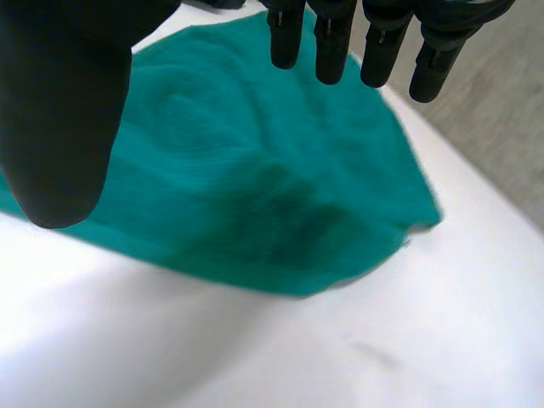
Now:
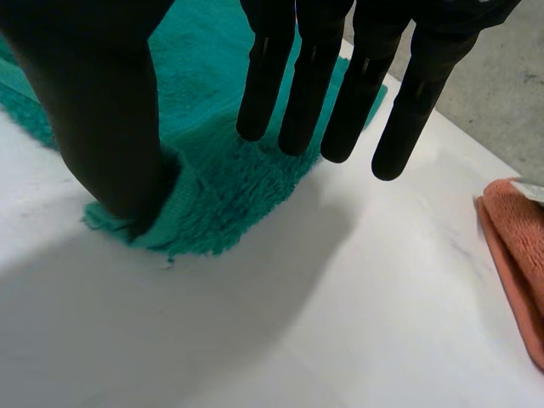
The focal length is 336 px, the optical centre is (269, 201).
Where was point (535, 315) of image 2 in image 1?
out of view
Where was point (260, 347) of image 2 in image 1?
out of view
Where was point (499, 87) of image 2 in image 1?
out of view
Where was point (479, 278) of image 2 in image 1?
out of view
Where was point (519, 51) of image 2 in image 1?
out of view
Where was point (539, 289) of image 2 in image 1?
out of view
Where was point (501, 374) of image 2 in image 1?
out of view
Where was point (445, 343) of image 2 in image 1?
out of view
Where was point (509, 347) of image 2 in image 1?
out of view
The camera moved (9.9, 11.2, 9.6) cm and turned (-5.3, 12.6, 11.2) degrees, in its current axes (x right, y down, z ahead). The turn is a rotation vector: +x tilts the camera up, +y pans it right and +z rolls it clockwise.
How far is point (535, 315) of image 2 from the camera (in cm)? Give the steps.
Same point in image 1: out of view, so can't triangulate
Depth by eye: about 19.1 cm
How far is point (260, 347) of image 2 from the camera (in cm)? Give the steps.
Same point in image 1: out of view, so can't triangulate
Depth by eye: about 11.0 cm
